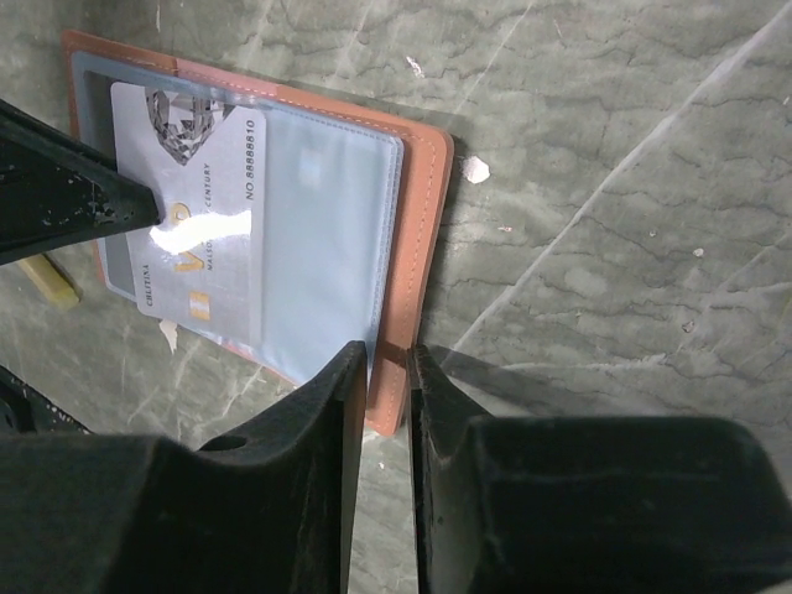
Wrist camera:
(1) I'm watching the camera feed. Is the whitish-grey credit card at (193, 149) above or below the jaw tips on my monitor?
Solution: above
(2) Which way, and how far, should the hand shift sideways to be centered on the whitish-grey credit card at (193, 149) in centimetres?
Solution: 6.5 centimeters left
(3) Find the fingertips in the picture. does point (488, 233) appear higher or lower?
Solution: higher
